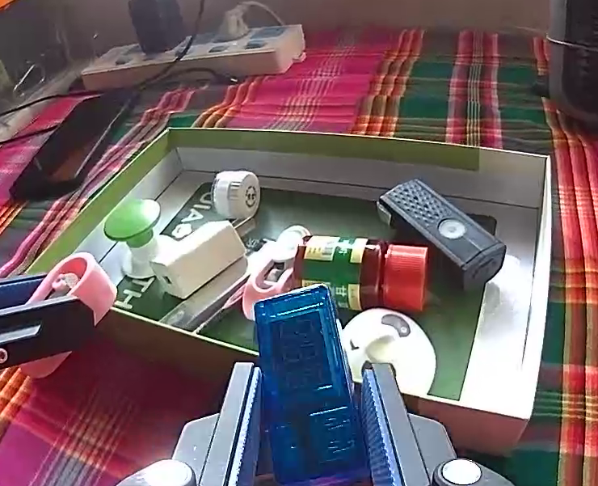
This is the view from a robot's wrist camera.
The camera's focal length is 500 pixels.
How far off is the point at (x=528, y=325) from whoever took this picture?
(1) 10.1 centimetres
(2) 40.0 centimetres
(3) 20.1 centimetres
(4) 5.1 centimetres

3

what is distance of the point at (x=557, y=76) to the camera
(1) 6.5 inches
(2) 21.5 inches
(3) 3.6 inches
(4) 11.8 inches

4

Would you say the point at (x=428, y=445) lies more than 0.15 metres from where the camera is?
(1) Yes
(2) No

2

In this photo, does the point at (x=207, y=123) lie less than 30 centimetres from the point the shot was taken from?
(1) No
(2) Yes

1

